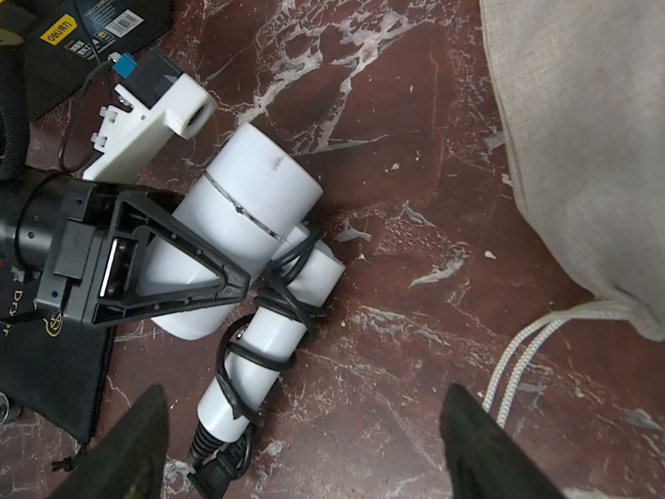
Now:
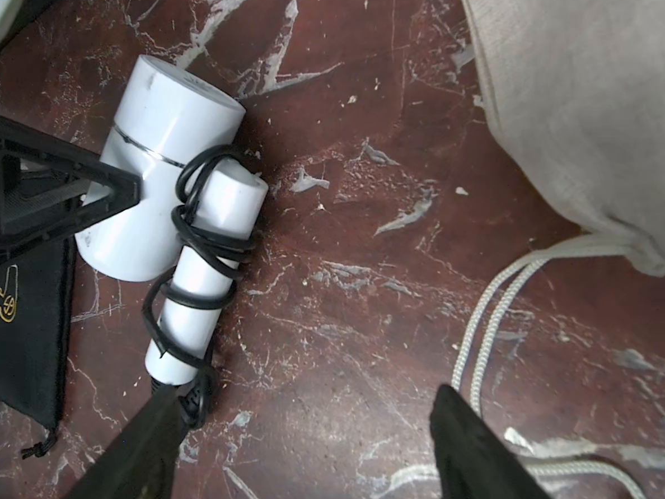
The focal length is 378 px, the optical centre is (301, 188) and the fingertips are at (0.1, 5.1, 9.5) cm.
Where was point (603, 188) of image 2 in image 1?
[609, 263]
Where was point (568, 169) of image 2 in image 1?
[581, 245]
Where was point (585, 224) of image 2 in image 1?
[596, 292]
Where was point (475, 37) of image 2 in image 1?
[506, 131]
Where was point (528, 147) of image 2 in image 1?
[549, 224]
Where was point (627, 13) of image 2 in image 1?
[624, 135]
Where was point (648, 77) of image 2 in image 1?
[640, 183]
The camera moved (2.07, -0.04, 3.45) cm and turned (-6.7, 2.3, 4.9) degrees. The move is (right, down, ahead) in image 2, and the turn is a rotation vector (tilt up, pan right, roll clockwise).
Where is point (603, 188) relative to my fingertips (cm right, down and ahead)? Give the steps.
In image 1: (609, 263)
Lens distortion: small, but non-square pixels can throw off triangulation
Depth ≈ 10.5 cm
Right of the camera = (x − centre x) × depth ÷ focal length = (603 − 301) × 10.5 ÷ 378 = 8.4 cm
Down from the camera = (y − centre y) × depth ÷ focal length = (188 − 188) × 10.5 ÷ 378 = 0.0 cm
From the fingertips = (right, down, depth) − fingertips = (8.4, 0.0, 10.5) − (0.1, 5.1, 9.5) = (8.3, -5.1, 1.0) cm
Would closing now pinch that exact spot? no
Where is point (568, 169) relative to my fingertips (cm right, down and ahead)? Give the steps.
In image 1: (581, 245)
Lens distortion: small
With the camera's turn undone = (581, 245) rotated by (6.7, -2.3, -4.9) degrees = (558, 177)
Disparity in x = 558 − 568 = -10 px
Pixels from centre = 558 − 301 = 257 px
Depth = (focal length × move right − pixels from centre × move ahead) ÷ disparity = (378 × 2.07 − 257 × 3.45) ÷ (-10) = (782.46 − 886.65) ÷ (-10) = -104.19 ÷ (-10) = 10.4 cm
Right of the camera = (x − centre x) × depth ÷ focal length = (568 − 301) × 10.4 ÷ 378 = 7.3 cm
Down from the camera = (y − centre y) × depth ÷ focal length = (169 − 188) × 10.4 ÷ 378 = -0.5 cm
From the fingertips = (right, down, depth) − fingertips = (7.3, -0.5, 10.4) − (0.1, 5.1, 9.5) = (7.2, -5.6, 0.9) cm
Would closing now pinch that exact spot? no
